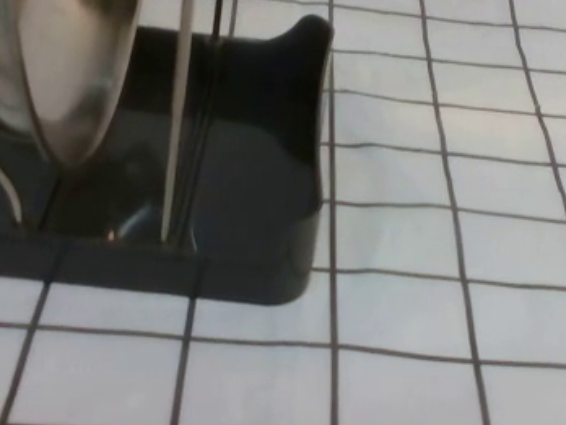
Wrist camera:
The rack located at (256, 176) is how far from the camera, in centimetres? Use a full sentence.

In camera coordinates, the rack located at (256, 176) has a depth of 40.3 centimetres.

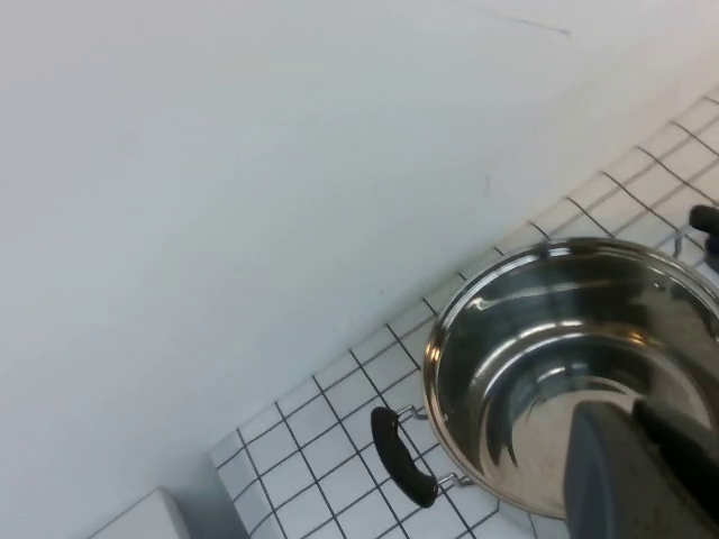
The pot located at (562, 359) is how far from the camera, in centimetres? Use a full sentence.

In camera coordinates, the pot located at (562, 359) has a depth of 64.1 centimetres.

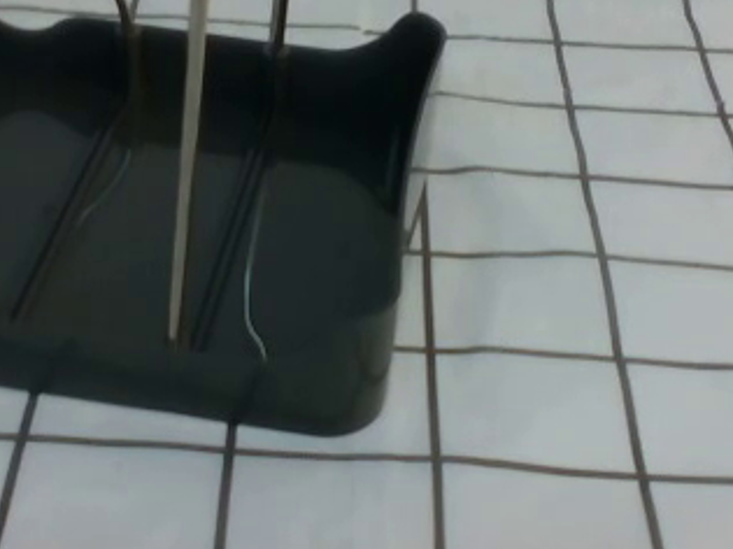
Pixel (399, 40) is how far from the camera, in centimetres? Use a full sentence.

In camera coordinates, pixel (399, 40) has a depth of 43.1 centimetres.

